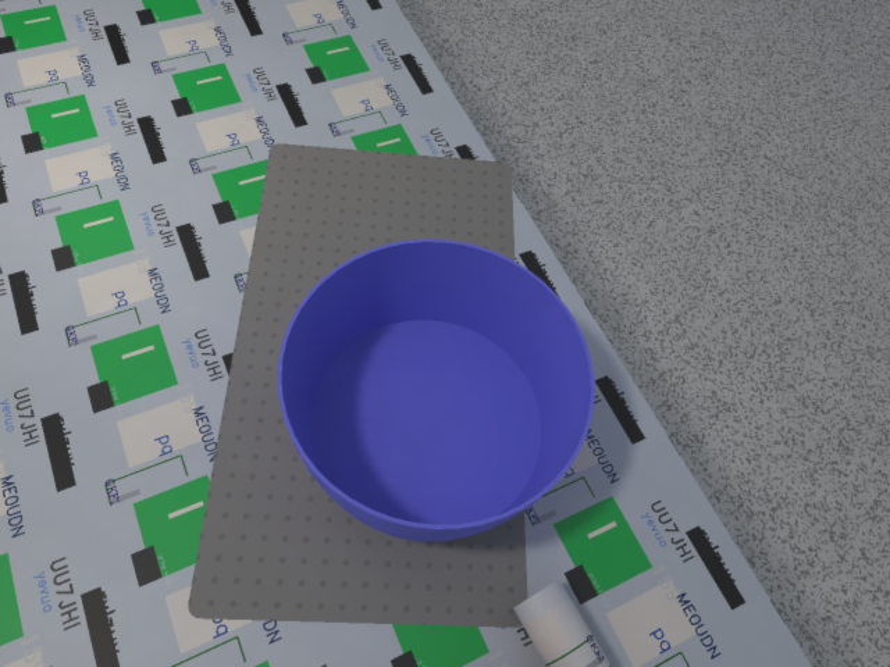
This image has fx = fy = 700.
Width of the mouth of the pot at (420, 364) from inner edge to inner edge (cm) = 23.2
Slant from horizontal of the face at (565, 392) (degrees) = 82
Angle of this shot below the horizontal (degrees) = 61
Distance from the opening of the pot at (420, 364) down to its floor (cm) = 10.8
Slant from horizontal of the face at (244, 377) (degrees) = 0
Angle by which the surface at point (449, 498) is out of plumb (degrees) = 90
